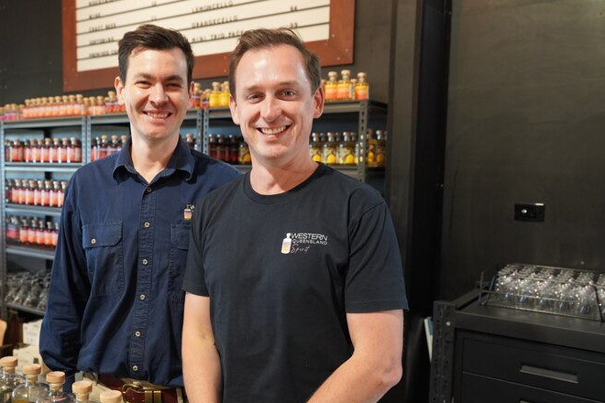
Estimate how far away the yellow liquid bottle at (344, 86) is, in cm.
313.1
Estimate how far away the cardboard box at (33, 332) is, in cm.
432.8
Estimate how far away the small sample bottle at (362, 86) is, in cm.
308.8
